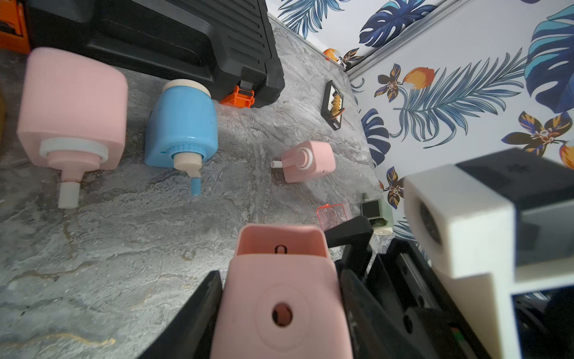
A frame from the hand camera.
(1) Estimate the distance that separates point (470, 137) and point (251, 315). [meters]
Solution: About 0.778 metres.
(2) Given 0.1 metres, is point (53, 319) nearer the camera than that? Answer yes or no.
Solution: No.
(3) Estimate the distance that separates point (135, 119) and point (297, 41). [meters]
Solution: About 0.483 metres.
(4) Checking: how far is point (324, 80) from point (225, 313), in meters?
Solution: About 0.634 metres.
